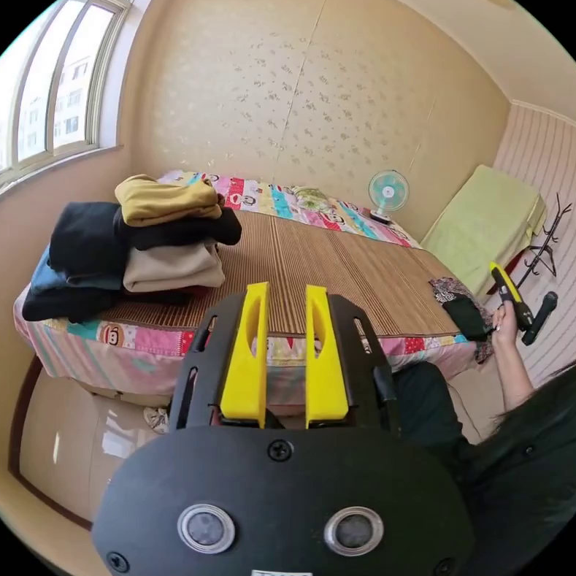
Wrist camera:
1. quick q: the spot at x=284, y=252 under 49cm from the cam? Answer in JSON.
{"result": false}
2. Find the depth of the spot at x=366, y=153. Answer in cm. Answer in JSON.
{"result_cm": 162.2}
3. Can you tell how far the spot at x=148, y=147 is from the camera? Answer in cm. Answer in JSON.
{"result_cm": 131.2}
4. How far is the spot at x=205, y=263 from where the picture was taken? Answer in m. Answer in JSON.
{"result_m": 0.440}
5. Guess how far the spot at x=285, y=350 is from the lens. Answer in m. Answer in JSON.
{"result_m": 0.495}
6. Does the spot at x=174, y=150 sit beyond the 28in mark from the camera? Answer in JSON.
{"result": true}
